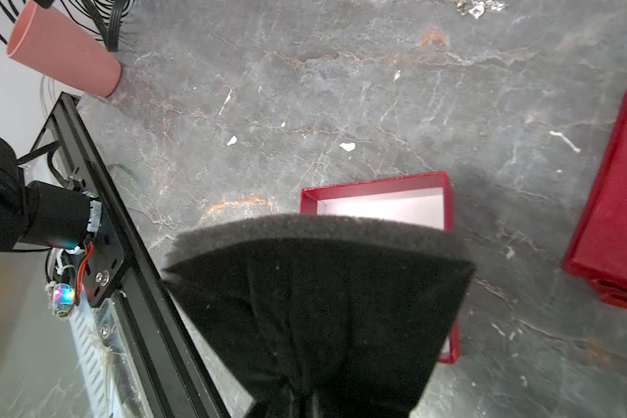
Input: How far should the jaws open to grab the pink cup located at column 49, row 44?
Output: The pink cup located at column 49, row 44 is approximately 0.069 m in width.
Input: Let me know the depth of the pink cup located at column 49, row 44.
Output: The camera is separated from the pink cup located at column 49, row 44 by 0.361 m.
